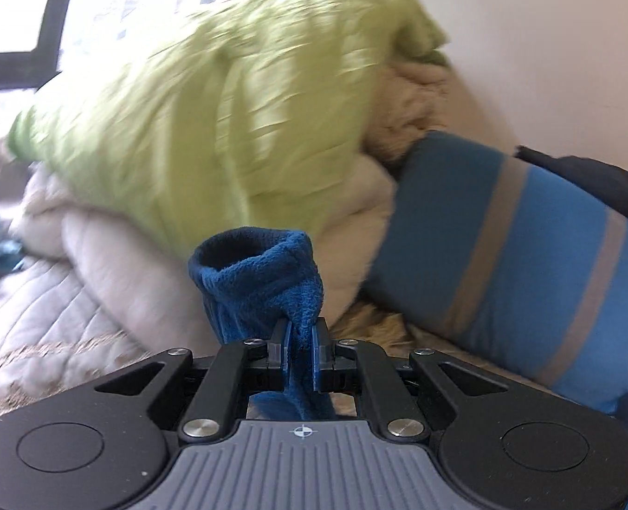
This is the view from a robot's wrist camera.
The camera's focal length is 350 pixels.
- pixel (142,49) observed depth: 24.9 centimeters
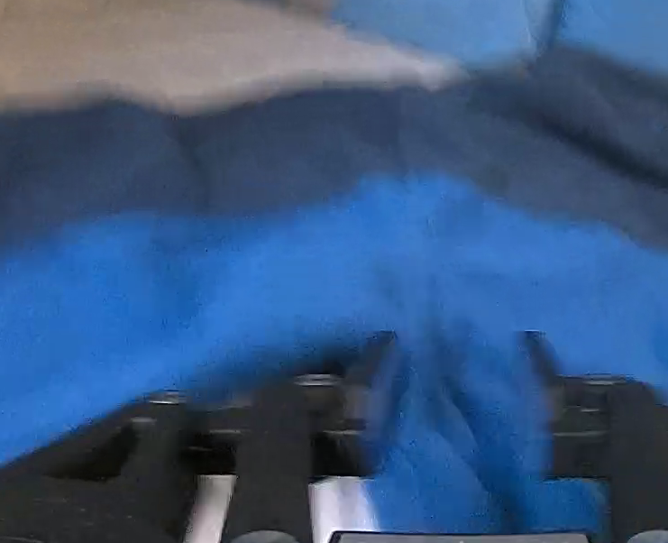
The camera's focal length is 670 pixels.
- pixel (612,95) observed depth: 43.3 centimeters
